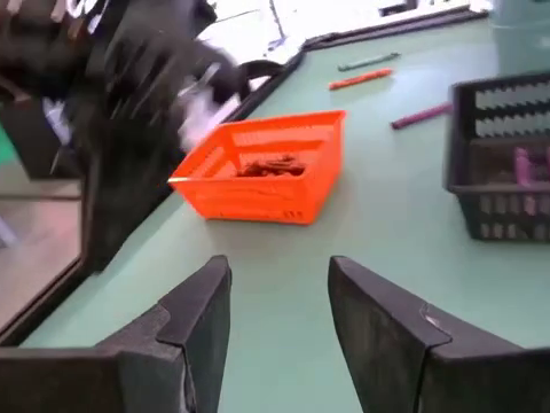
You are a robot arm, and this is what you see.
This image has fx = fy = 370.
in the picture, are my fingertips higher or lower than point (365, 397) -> Higher
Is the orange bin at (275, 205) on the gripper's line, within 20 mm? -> Nope
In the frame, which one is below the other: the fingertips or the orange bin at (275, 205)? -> The fingertips
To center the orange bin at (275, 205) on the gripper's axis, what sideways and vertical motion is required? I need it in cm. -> 1.5 cm to the right, 4.9 cm down
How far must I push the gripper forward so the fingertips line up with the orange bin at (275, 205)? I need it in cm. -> 20.1 cm
